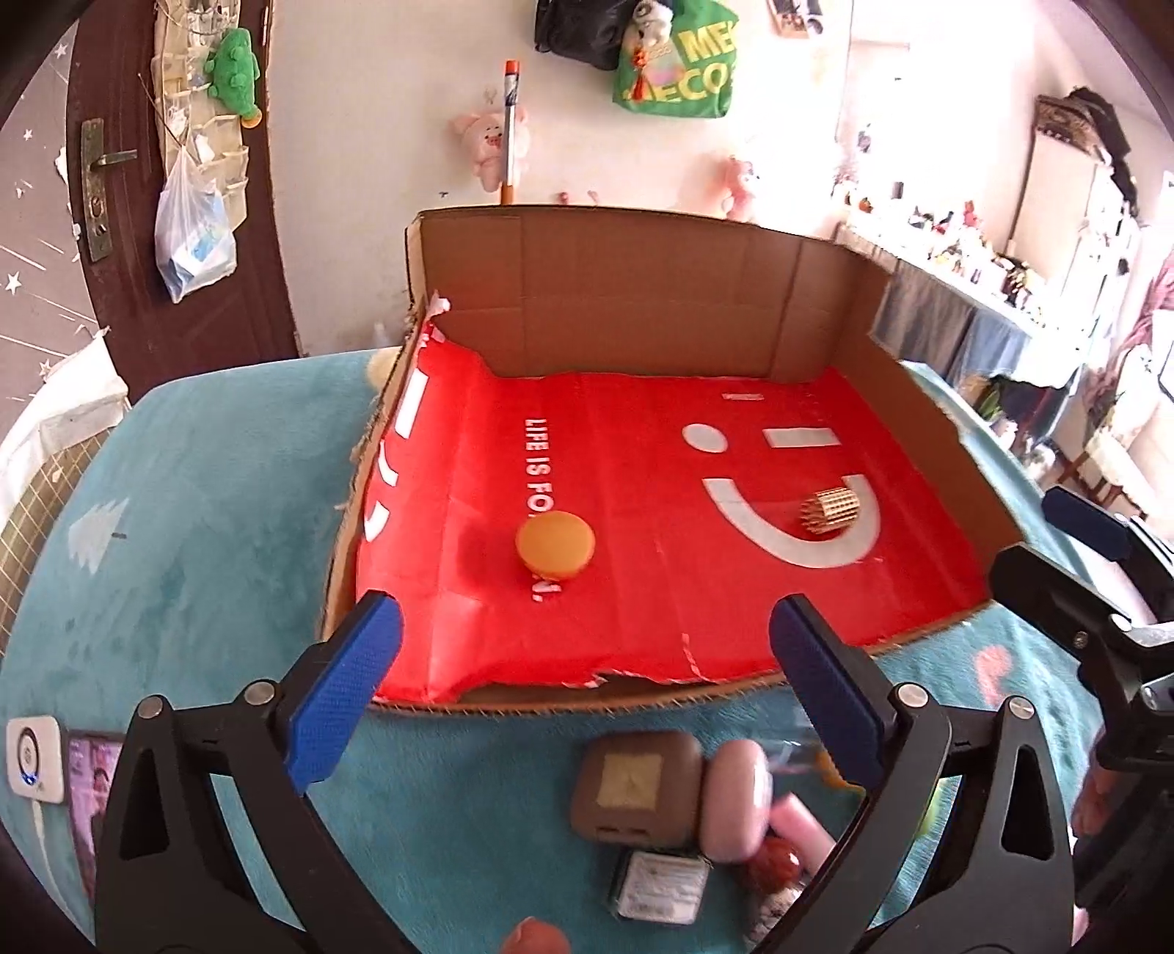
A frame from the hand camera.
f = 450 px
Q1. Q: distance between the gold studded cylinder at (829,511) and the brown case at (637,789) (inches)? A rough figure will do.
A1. 8 in

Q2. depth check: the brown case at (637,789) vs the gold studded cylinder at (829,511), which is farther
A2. The gold studded cylinder

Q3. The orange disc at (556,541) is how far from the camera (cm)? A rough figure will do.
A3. 22 cm

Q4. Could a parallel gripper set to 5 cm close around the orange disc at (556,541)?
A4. Yes

